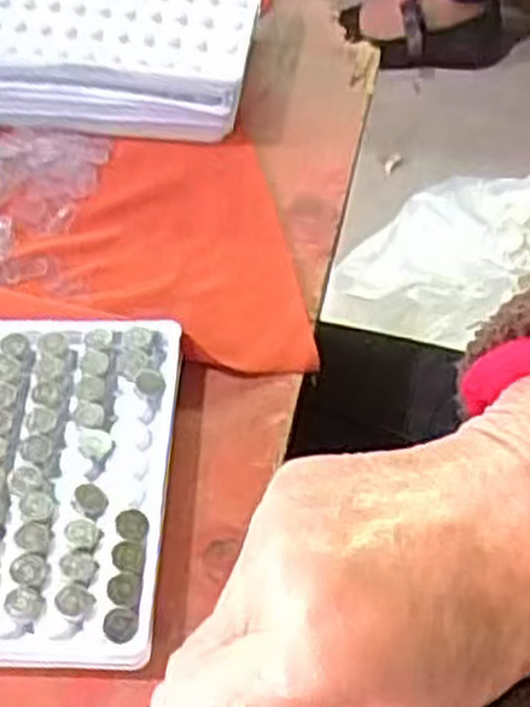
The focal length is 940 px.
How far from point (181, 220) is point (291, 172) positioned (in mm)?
56

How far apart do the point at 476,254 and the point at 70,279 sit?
1.350 ft

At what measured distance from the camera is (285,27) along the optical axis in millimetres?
503

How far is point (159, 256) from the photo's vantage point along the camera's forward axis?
39.8 centimetres

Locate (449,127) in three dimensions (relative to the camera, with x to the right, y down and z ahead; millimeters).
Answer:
(229, -274, 1228)

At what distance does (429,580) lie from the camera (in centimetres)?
21.2

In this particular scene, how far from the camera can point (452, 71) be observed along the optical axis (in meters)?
1.274

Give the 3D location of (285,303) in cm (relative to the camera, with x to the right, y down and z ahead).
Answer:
(0.8, -1.8, 38.1)

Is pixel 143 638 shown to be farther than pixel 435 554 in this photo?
Yes

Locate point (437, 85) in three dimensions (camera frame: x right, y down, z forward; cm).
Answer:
(21.9, -33.4, 126.7)

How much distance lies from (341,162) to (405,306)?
234 millimetres

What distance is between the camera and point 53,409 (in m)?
0.331

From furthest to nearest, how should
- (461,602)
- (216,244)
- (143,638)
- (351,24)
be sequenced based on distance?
(351,24)
(216,244)
(143,638)
(461,602)

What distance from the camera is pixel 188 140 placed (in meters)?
0.441

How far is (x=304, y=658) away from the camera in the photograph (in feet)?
0.660

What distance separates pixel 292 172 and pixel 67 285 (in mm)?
113

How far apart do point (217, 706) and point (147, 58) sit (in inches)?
11.94

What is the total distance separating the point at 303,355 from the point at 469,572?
163 millimetres

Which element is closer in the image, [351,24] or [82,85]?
[82,85]

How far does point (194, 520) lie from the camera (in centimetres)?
32.3

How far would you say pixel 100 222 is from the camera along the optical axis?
0.412 m

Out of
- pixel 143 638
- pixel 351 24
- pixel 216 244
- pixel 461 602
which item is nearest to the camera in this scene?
pixel 461 602

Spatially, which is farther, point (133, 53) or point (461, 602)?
point (133, 53)
